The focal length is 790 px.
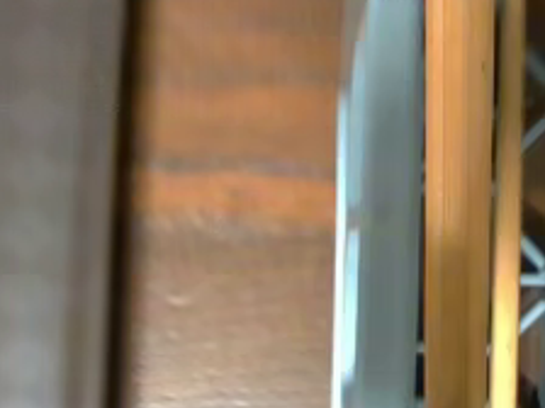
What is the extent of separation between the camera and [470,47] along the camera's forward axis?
8.9 centimetres

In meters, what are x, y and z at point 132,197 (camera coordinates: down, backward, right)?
(-0.001, -0.240, -0.038)

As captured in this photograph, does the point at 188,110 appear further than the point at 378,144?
Yes

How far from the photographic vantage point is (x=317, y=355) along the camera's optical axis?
0.231m

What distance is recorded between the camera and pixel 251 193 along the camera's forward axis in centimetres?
23.6

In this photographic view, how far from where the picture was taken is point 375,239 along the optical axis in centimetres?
13.5

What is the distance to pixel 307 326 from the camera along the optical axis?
0.759 ft

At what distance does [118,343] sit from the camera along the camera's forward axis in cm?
23.7

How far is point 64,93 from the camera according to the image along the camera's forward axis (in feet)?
0.796

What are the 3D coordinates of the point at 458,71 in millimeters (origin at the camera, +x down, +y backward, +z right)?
(-15, -89, 21)

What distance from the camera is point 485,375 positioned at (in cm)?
8.8

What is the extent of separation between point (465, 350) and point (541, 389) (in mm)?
138

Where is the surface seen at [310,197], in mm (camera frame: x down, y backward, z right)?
(-2, -234, 12)

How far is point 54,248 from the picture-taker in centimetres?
24.0

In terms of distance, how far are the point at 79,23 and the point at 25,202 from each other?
53mm

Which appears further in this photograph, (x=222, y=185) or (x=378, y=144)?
(x=222, y=185)

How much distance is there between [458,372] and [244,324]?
0.150 m

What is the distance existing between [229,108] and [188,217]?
3.4 centimetres

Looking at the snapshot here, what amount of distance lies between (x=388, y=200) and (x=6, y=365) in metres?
0.147
